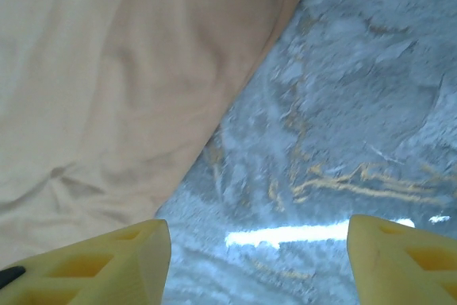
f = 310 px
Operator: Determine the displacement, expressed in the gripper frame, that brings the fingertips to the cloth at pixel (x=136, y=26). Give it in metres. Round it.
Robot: left 0.06 meters, up 0.04 meters, forward 0.10 meters
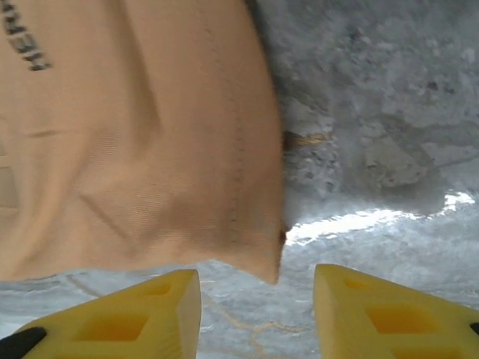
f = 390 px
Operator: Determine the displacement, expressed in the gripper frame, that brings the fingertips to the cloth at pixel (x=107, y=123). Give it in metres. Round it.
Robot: left 0.05 meters, up 0.02 meters, forward 0.05 meters
